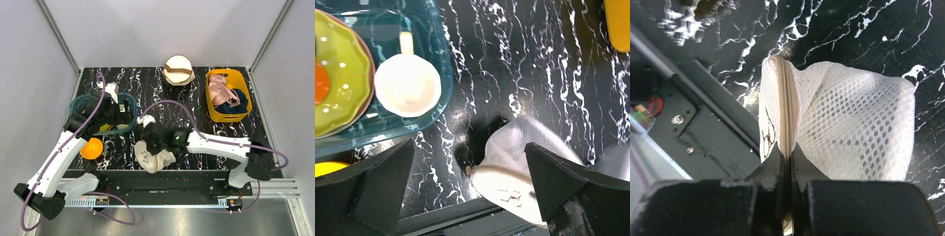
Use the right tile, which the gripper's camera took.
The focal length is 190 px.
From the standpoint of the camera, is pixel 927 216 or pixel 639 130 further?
pixel 639 130

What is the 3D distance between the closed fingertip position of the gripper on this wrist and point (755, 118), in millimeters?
156

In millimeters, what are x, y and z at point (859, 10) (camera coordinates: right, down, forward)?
(88, -137, 239)

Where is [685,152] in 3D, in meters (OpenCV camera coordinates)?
(-0.176, 0.054, 0.324)

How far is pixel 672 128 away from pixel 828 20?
0.292m

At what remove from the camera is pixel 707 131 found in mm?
311

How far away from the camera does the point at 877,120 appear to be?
0.164 m

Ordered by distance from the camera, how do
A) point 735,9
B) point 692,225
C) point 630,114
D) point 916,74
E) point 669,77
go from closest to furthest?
1. point 692,225
2. point 916,74
3. point 735,9
4. point 669,77
5. point 630,114

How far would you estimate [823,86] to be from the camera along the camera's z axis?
0.638ft

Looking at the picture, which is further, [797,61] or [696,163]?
[696,163]

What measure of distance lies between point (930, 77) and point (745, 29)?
0.822 feet

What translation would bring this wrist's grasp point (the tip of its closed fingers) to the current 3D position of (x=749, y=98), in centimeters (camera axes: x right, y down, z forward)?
(-5.8, -5.2, 14.0)

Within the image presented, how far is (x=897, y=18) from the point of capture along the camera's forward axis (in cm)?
23.2

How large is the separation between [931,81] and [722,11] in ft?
0.967

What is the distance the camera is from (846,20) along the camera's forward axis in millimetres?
244

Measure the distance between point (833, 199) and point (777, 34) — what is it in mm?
268

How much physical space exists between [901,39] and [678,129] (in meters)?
0.351

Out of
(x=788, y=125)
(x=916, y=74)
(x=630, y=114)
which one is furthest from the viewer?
(x=630, y=114)

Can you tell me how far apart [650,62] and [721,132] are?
0.161m

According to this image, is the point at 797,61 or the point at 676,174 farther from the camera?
the point at 676,174

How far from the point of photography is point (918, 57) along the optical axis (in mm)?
235

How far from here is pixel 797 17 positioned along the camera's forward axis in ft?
0.836

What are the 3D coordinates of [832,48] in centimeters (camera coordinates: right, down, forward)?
(5.7, -9.5, 25.3)

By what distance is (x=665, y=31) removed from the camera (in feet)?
0.979

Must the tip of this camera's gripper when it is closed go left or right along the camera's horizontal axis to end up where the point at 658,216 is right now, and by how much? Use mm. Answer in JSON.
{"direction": "left", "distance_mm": 19}

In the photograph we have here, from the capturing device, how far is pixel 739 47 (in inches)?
10.96

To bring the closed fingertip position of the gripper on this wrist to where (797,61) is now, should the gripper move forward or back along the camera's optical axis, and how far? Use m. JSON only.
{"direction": "forward", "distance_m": 0.116}
